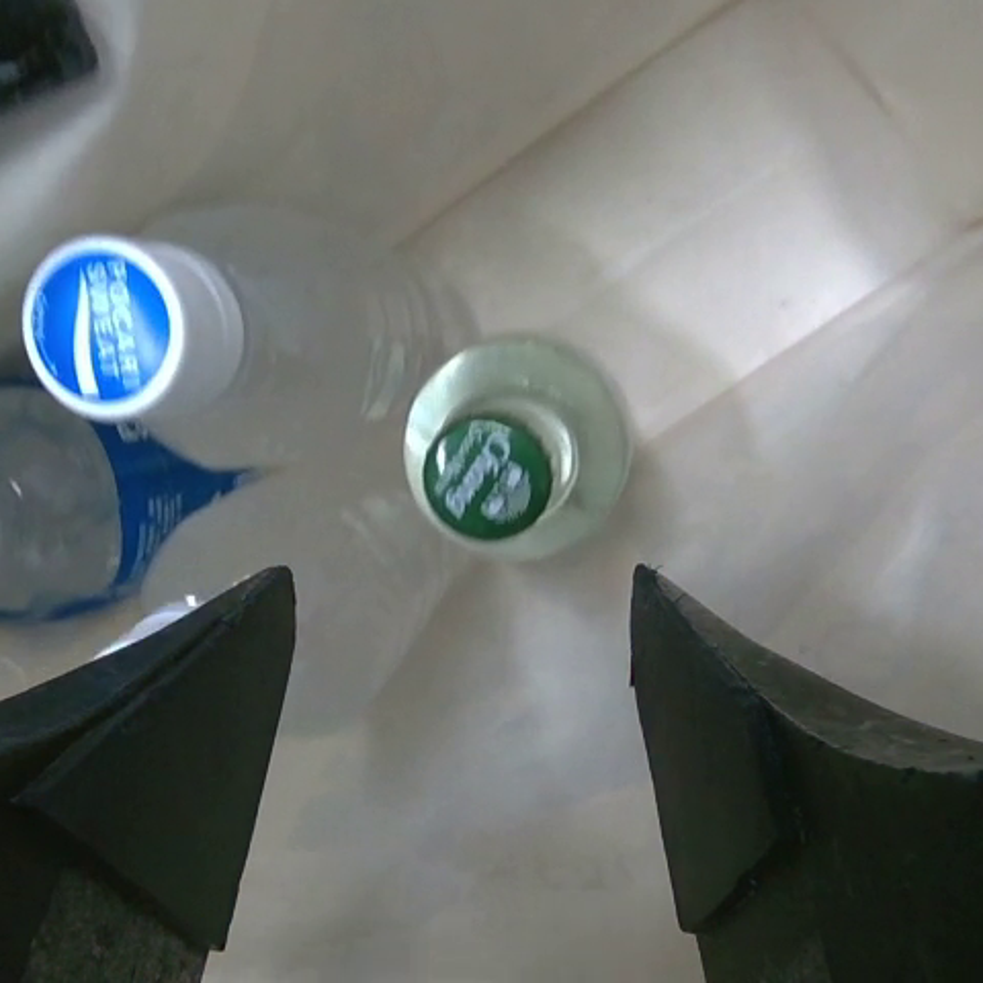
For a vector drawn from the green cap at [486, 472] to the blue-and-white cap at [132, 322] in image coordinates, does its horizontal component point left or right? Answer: Left
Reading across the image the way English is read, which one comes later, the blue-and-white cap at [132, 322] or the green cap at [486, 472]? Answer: The green cap
